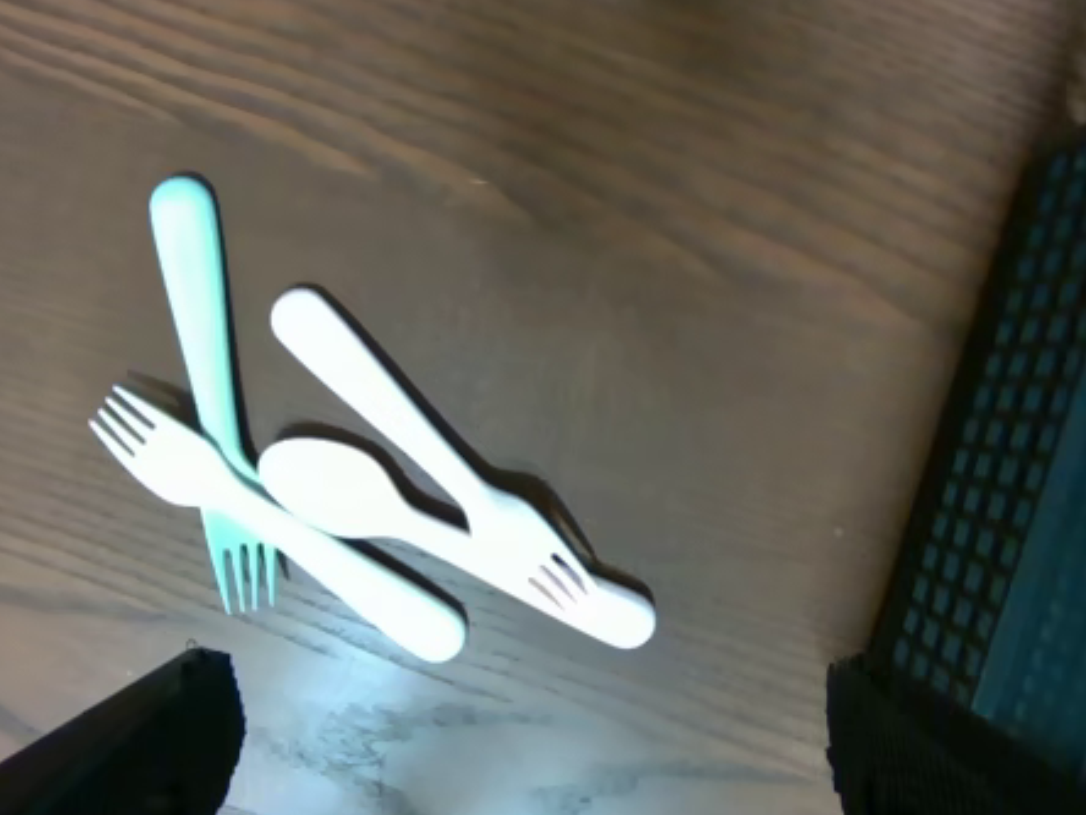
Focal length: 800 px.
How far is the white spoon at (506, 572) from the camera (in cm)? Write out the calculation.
Physical size ≈ 15.9 cm
Edge pixels: (265, 452), (643, 641)
Apparent size = √((643 − 265)² + (641 − 452)²) = 423 px
Distance from the camera = focal length × physical size / apparent size = 800 × 15.9 / 423 = 30.1 cm
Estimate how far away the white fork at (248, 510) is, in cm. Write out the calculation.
Physical size ≈ 16.0 cm
Edge pixels: (99, 411), (457, 650)
Apparent size = √((457 − 99)² + (650 − 411)²) = 430 px
Distance from the camera = focal length × physical size / apparent size = 800 × 16.0 / 430 = 29.8 cm
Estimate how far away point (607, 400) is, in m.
0.305
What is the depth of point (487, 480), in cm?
30.5
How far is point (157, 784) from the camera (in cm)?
8.1
